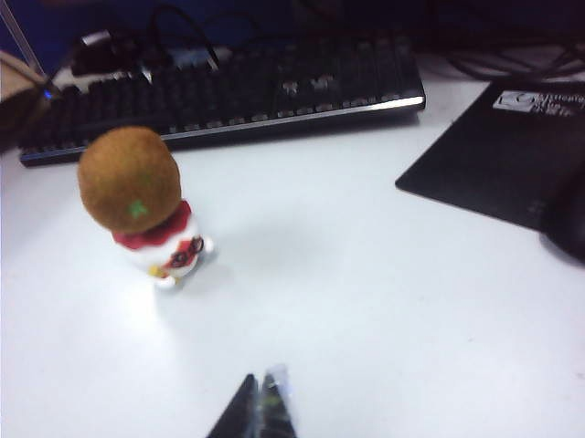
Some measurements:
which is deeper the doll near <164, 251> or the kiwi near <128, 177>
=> the doll
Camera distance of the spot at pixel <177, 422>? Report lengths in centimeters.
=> approx. 21.3 cm
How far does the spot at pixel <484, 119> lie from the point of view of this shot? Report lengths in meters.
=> approx. 0.385 m
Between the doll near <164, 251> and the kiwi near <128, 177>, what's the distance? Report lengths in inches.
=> approx. 2.2 in
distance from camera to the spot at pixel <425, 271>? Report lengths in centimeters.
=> approx. 26.3 cm
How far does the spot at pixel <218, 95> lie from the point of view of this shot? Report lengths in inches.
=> approx. 17.0 in
